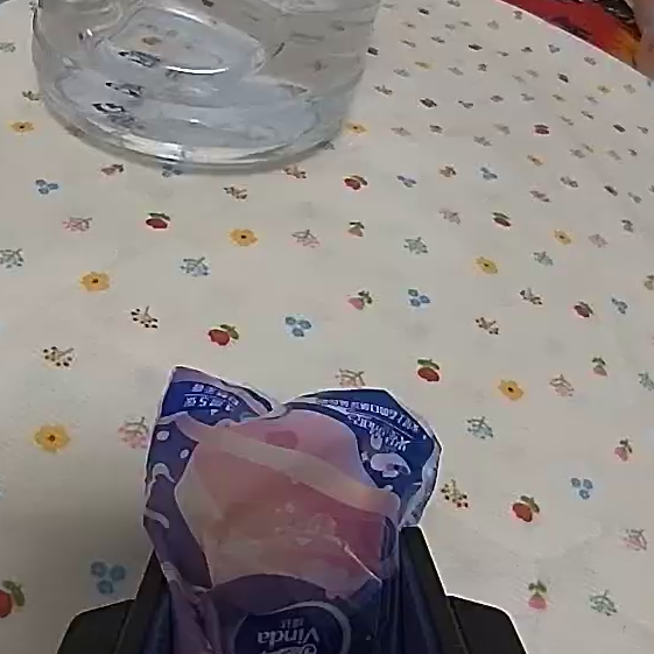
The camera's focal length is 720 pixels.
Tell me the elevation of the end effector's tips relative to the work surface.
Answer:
about 19 mm
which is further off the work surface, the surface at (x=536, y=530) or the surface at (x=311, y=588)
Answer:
the surface at (x=311, y=588)
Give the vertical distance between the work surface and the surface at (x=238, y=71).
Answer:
about 35 mm
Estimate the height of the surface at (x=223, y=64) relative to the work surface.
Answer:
about 37 mm
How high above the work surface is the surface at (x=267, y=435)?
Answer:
about 39 mm
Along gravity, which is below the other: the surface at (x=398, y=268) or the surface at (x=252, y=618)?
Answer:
the surface at (x=398, y=268)
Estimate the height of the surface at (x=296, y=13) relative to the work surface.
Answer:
about 55 mm
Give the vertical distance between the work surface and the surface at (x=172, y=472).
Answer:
about 36 mm
